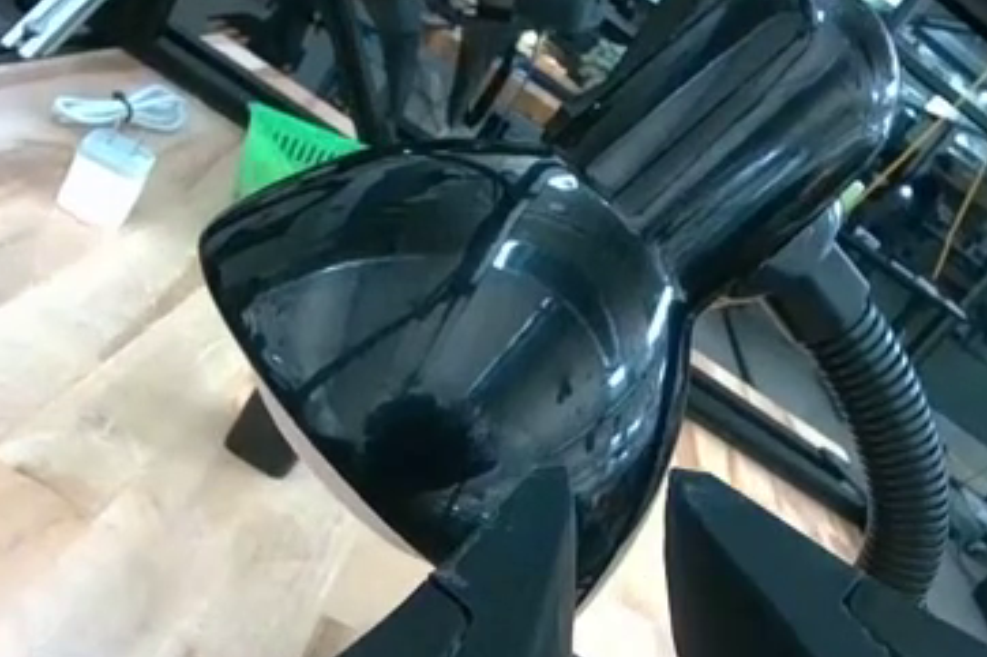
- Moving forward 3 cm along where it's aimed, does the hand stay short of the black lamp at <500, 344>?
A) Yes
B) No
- A)
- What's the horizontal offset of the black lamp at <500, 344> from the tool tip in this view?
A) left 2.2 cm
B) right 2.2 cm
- A)
